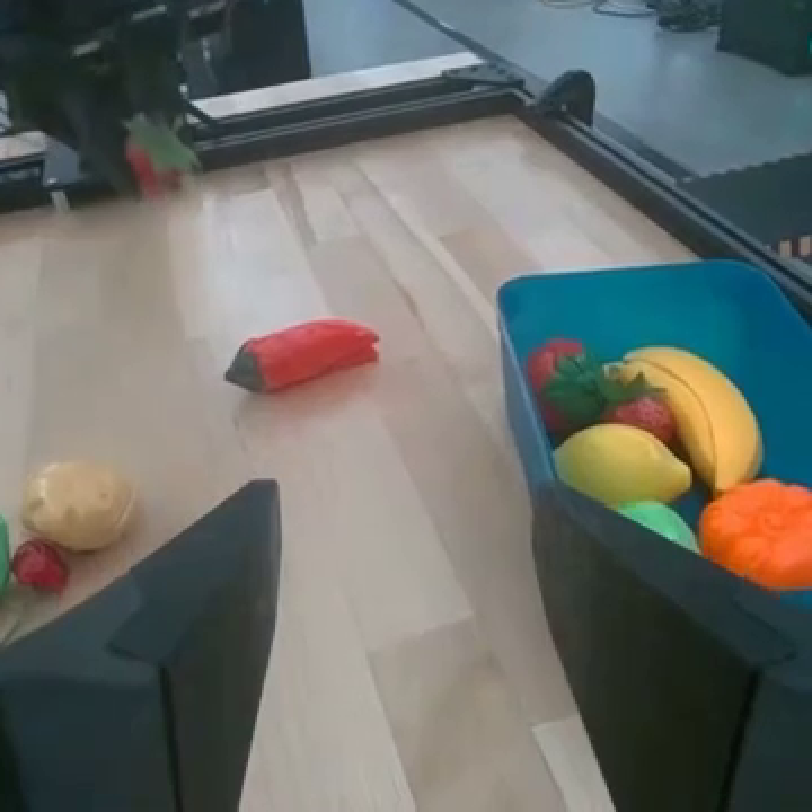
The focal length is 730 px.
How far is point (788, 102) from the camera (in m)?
2.649
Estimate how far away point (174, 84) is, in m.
0.377
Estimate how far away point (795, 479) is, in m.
0.309
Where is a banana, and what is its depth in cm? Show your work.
Pixel: (700, 407)
Opposite edges: (677, 426), (731, 384)
Apparent size = sqrt((731 - 677)^2 + (426 - 384)^2) = 68 px
Physical size ≈ 3.2 cm
Depth = focal length * physical size / apparent size = 730 * 3.2 / 68 = 34.4 cm
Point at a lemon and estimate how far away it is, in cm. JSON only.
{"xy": [616, 465], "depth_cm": 29.8}
